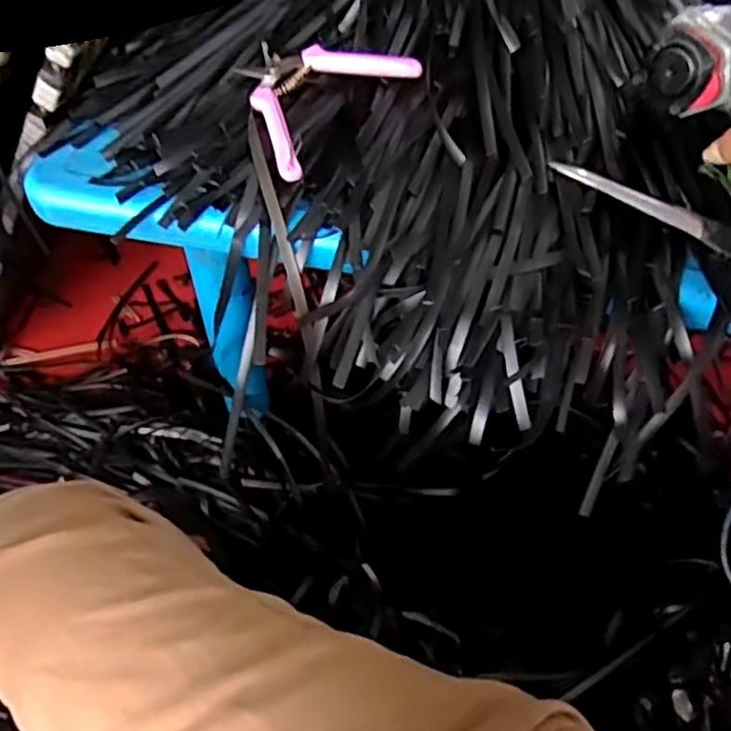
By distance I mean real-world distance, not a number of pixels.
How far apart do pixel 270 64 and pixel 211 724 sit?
0.493 metres

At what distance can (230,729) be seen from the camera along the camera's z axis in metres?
0.366

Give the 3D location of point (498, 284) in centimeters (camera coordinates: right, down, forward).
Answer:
(9.2, -5.6, 48.8)

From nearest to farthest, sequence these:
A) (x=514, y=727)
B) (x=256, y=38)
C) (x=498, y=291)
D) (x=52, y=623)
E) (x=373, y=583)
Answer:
(x=52, y=623) < (x=514, y=727) < (x=498, y=291) < (x=256, y=38) < (x=373, y=583)

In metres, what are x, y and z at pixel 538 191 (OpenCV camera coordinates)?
(0.127, -0.128, 0.519)

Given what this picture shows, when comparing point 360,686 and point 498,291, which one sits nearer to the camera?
point 360,686

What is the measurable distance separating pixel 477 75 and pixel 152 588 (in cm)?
44.4

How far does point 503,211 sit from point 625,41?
0.203m

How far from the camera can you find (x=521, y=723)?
0.409m

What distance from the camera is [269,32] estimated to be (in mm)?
616

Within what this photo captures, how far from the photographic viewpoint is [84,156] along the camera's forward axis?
22.40 inches

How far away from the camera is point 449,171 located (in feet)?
1.746

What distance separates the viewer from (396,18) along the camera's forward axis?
2.023 feet

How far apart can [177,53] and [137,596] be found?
1.518 feet

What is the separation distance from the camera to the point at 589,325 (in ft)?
1.596

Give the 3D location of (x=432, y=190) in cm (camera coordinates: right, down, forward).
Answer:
(5.0, -13.1, 52.8)

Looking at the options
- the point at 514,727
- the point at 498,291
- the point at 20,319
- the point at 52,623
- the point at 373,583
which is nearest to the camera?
the point at 52,623

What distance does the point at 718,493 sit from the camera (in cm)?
90.3

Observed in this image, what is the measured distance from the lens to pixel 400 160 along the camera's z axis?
545 mm

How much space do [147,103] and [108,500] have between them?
1.122ft

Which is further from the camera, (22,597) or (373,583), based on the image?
(373,583)

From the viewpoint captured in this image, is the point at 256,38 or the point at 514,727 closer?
the point at 514,727

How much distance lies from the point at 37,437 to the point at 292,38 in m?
0.637
